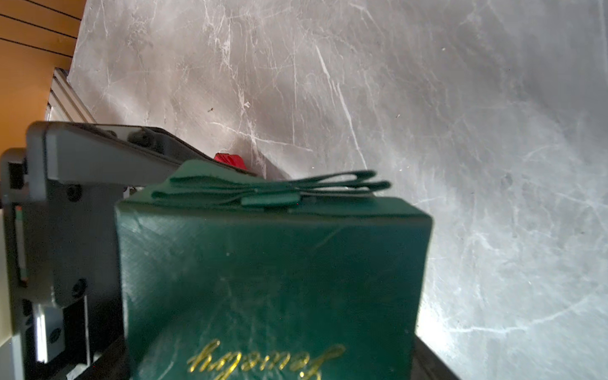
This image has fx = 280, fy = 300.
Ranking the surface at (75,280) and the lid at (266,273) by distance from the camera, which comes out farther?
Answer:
Probably the surface at (75,280).
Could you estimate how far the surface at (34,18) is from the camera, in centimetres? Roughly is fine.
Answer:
It's 43 cm away.
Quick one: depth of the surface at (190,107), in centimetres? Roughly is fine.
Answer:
Around 34 cm.
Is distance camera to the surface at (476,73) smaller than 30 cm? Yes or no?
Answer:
yes
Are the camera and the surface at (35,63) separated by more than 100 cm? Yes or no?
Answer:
no
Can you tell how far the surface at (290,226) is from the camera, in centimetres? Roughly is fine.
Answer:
About 7 cm.
